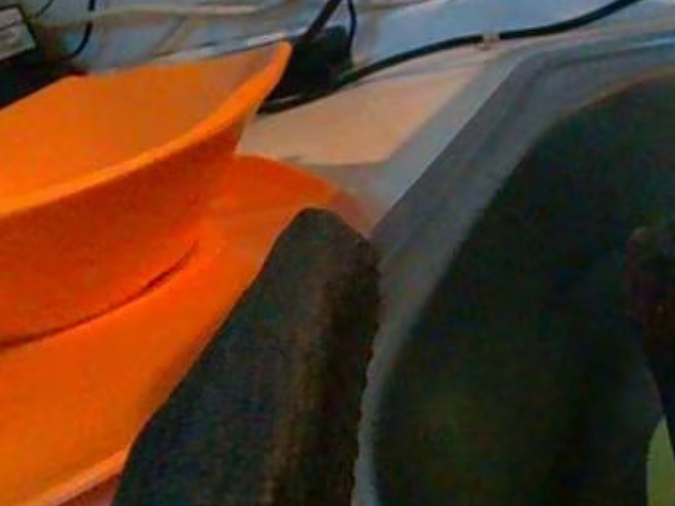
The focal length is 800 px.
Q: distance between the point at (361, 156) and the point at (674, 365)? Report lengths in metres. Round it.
About 0.31 metres, straight-line.
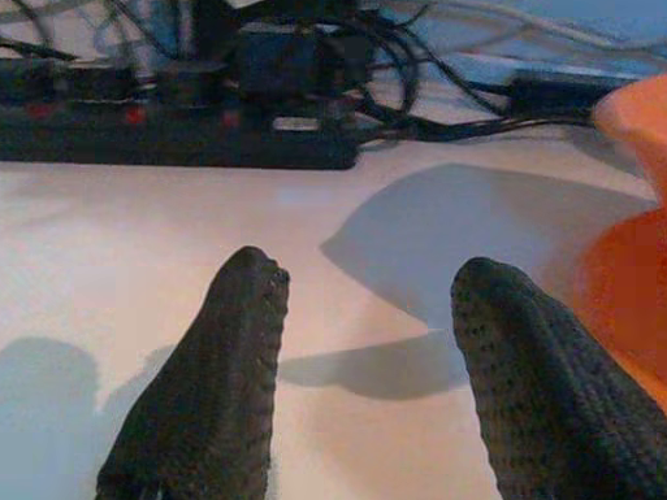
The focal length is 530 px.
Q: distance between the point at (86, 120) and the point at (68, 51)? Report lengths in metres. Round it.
About 0.24 metres, straight-line.
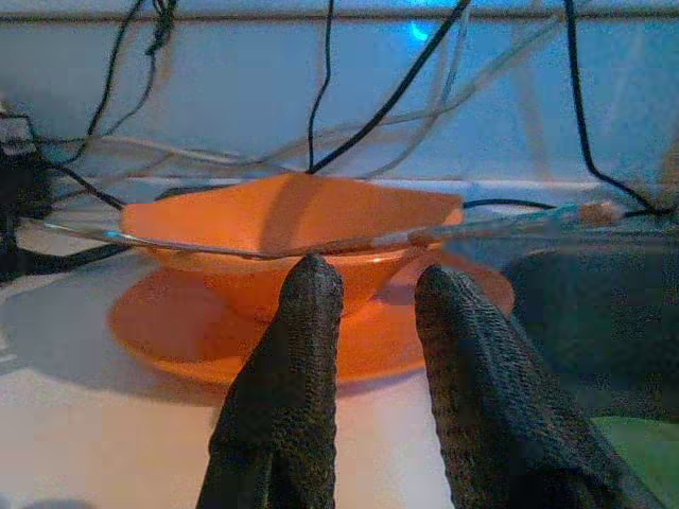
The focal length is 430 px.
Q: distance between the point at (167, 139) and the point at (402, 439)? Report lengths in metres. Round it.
About 0.42 metres, straight-line.
